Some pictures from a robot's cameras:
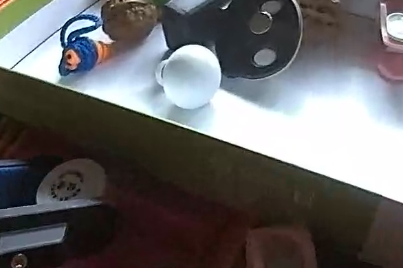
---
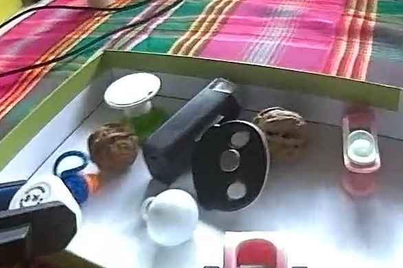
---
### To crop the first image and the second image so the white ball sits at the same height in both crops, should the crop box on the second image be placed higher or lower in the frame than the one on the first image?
lower

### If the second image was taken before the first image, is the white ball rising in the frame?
yes

